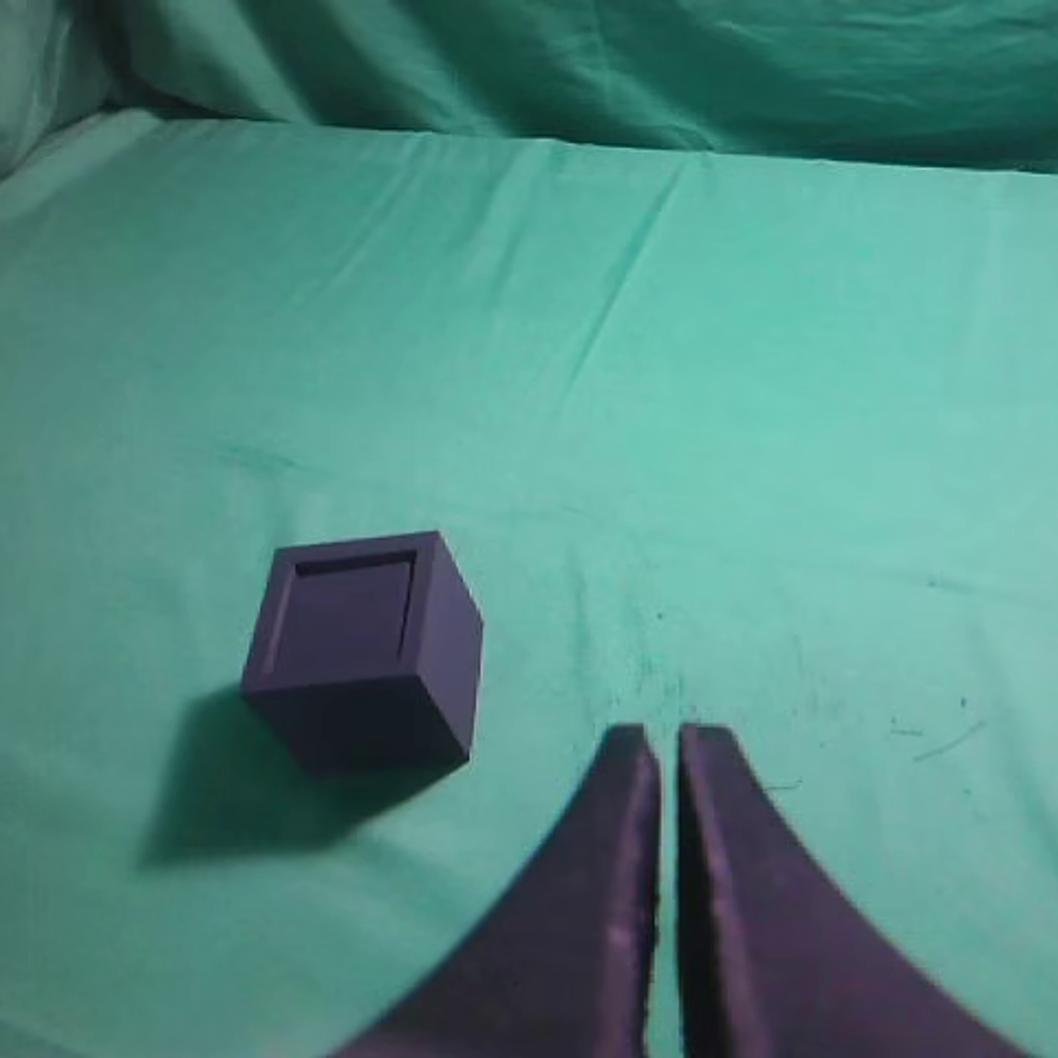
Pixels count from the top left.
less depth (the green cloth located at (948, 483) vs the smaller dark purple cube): The smaller dark purple cube
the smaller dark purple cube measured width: 11.0 cm
